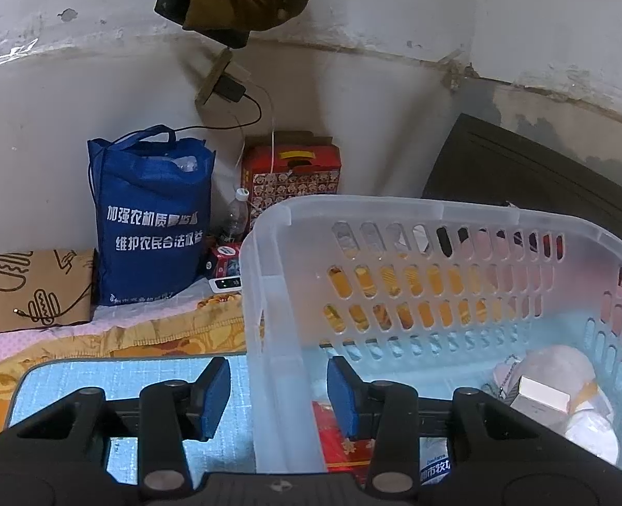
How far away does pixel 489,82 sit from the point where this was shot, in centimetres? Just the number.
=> 110
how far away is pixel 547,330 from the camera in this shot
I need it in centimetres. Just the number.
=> 27
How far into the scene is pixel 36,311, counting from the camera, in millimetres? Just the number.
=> 652
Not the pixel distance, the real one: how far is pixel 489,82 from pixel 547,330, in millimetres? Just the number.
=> 1122
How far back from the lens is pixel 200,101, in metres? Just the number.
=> 0.78
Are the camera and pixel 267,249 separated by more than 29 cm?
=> Nope
